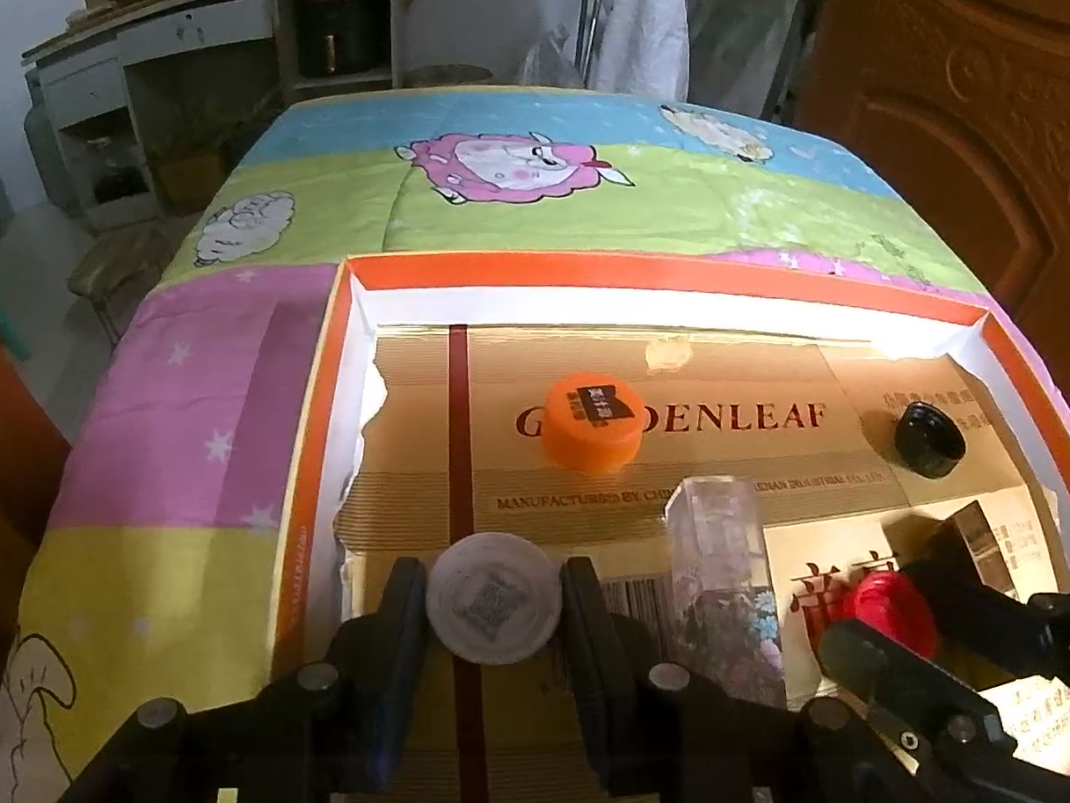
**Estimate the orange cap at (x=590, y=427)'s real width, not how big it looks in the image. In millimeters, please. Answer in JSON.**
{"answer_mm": 29}

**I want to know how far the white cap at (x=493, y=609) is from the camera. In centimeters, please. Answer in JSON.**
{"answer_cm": 11.4}

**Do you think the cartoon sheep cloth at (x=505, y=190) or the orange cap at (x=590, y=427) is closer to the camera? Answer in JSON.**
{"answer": "orange cap"}

